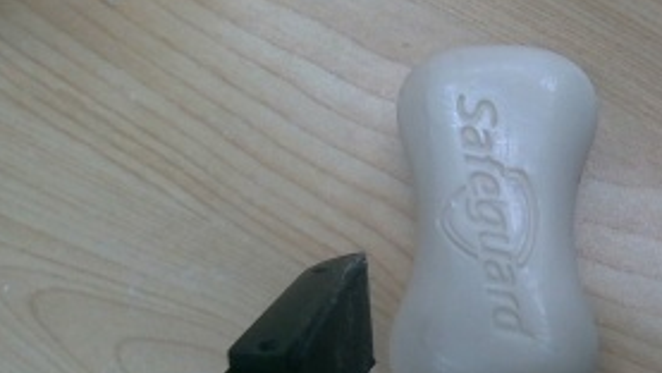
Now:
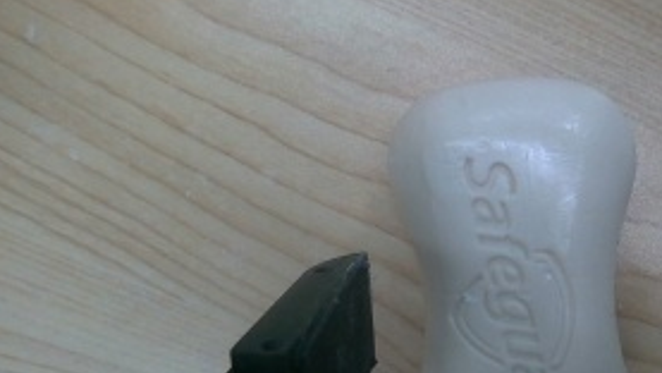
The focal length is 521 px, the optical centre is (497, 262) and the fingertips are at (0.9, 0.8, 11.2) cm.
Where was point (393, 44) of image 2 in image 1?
[408, 24]
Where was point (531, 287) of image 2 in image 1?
[504, 199]
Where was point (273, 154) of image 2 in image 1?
[300, 105]
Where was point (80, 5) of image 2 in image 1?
out of view
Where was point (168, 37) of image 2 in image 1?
[224, 6]
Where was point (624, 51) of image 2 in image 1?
[597, 42]
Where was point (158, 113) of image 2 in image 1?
[208, 66]
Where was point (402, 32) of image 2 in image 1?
[417, 16]
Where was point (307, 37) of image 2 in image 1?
[338, 14]
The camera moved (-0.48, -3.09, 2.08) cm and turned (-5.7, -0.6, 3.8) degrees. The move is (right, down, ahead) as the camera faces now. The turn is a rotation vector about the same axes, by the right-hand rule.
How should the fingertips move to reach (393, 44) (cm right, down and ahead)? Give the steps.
In image 1: (408, 24)
Lens distortion: small
Without the rotation = (408, 24) rotated by (5.7, 0.6, -3.8) degrees = (391, -35)
Parallax in y = -35 - 44 = -79 px
Pixels from centre = -35 - 262 = -297 px
Depth = (focal length × move down - pixels from centre × move ahead) / parallax = (521 × (-3.09) - (-297) × 2.08) / (-79) = (-1609.89 - (-617.76)) / (-79) = -992.13 / (-79) = 12.6 cm
Right of the camera = (x - centre x) × depth / focal length = (393 - 497) × 12.6 / 521 = -2.5 cm
Down from the camera = (y - centre y) × depth / focal length = (44 - 262) × 12.6 / 521 = -5.3 cm
Offset = (right, down, depth) - fingertips = (-2.5, -5.3, 12.6) - (0.9, 0.8, 11.2) = (-3.4, -6.1, 1.4) cm
Would closing now pinch that exact spot? no
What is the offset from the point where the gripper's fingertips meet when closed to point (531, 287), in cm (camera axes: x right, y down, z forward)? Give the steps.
In image 1: (504, 199)
Lens distortion: small
Without the rotation = (504, 199) rotated by (5.7, 0.6, -3.8) degrees = (504, 145)
Parallax in y = 145 - 287 = -142 px
Pixels from centre = 145 - 262 = -117 px
Depth = (focal length × move down - pixels from centre × move ahead) / parallax = (521 × (-3.09) - (-117) × 2.08) / (-142) = (-1609.89 - (-243.36)) / (-142) = -1366.53 / (-142) = 9.6 cm
Right of the camera = (x - centre x) × depth / focal length = (531 - 497) × 9.6 / 521 = 0.6 cm
Down from the camera = (y - centre y) × depth / focal length = (287 - 262) × 9.6 / 521 = 0.5 cm
Offset = (right, down, depth) - fingertips = (0.6, 0.5, 9.6) - (0.9, 0.8, 11.2) = (-0.3, -0.3, -1.6) cm
Would closing now pinch that exact spot? yes
